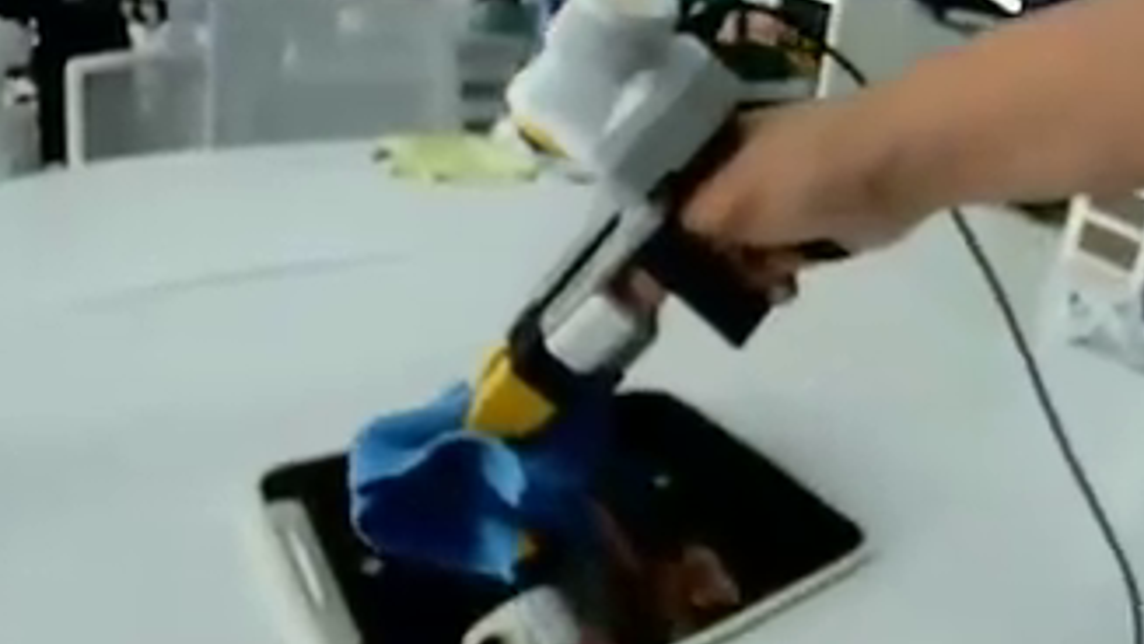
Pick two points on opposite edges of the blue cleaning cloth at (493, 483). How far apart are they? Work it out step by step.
Actual span ≈ 10.2 cm
Opposite edges: (350, 476), (591, 488)
Span in pixels = √((591 − 350)² + (488 − 476)²) = 241 px
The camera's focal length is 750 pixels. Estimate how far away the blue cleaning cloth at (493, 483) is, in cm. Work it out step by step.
Depth = focal length × actual span / span in pixels = 750 × 10.2 / 241 = 31.7 cm
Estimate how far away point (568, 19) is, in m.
0.227
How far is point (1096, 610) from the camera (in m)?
0.288
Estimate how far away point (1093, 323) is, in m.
0.656
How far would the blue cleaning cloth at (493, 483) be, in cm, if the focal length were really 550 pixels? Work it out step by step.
Depth = focal length × actual span / span in pixels = 550 × 10.2 / 241 = 23.3 cm
